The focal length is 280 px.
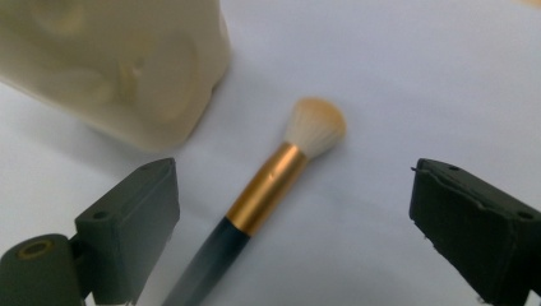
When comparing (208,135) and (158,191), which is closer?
(158,191)

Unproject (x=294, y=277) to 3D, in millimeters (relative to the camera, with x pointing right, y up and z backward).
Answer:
(12, -61, -135)

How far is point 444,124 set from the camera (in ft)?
0.495

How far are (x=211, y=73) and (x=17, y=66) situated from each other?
0.080 metres

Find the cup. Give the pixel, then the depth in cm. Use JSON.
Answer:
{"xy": [128, 63], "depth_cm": 8.6}

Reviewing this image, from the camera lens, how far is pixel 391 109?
15.4cm

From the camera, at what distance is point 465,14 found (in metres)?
0.168

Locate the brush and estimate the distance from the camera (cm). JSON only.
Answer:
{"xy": [268, 191], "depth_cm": 13.0}

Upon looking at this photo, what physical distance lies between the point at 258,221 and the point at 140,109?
0.230 feet

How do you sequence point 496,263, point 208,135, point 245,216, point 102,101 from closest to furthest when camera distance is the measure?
point 496,263 < point 102,101 < point 245,216 < point 208,135

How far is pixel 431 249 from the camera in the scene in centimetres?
13.5

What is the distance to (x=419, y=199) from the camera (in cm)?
8.9

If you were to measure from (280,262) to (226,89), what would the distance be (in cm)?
9.9

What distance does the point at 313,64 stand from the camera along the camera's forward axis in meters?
0.164

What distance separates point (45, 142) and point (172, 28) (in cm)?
12.1

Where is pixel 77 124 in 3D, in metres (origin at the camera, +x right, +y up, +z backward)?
(-0.113, 0.016, -0.161)

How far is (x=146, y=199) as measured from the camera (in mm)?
73

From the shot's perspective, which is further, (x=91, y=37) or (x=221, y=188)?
(x=221, y=188)

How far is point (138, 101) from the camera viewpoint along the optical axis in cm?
10.0
